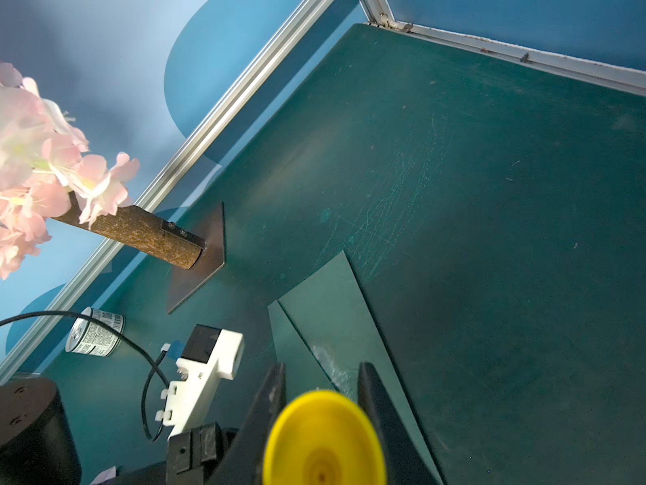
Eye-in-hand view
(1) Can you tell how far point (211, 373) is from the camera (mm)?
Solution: Estimated at 219 mm.
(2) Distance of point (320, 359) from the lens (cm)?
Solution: It's roughly 25.9 cm from the lens.
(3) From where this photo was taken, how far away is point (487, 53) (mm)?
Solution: The depth is 300 mm.
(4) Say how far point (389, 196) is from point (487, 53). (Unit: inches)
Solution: The distance is about 7.5 in.
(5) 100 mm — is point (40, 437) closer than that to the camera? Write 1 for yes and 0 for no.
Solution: 0
